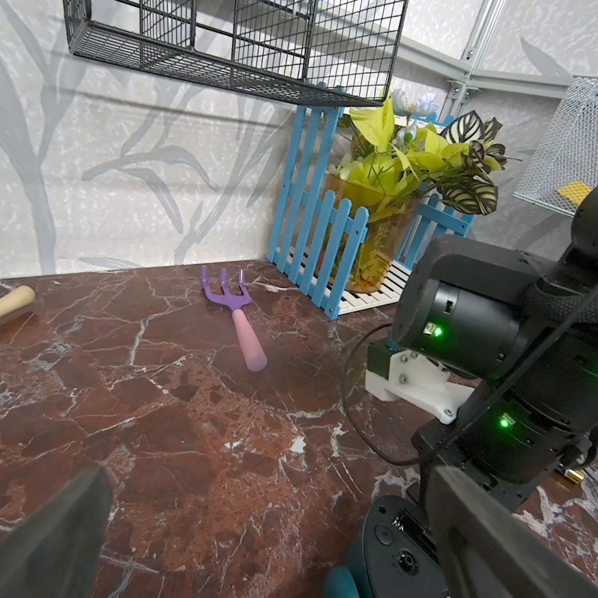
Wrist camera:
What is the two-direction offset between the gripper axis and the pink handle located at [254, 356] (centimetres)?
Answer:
left 1.5 centimetres, then down 15.1 centimetres
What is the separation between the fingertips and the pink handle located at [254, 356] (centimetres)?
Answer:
roughly 30.5 centimetres
